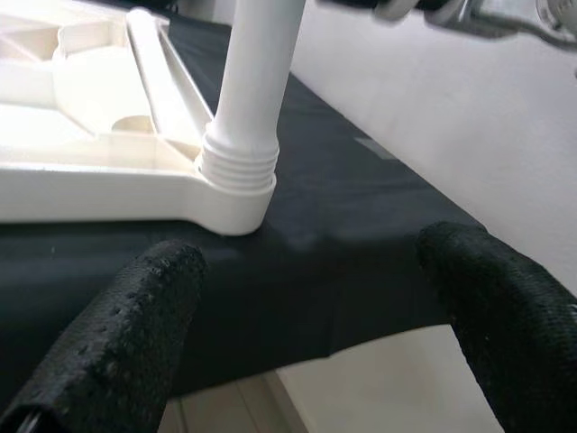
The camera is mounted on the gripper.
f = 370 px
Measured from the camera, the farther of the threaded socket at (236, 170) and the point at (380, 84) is the point at (380, 84).
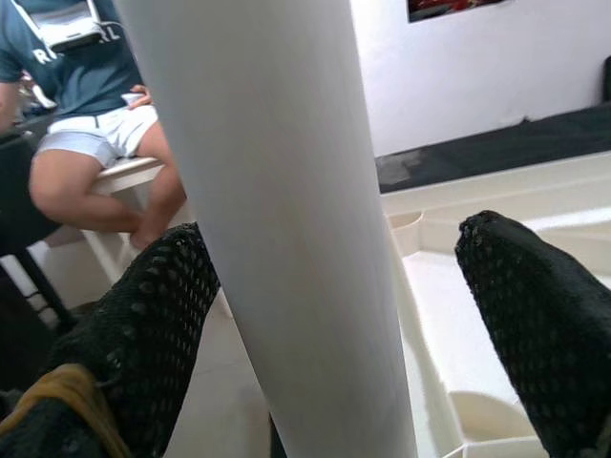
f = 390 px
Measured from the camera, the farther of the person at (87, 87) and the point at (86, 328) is the person at (87, 87).
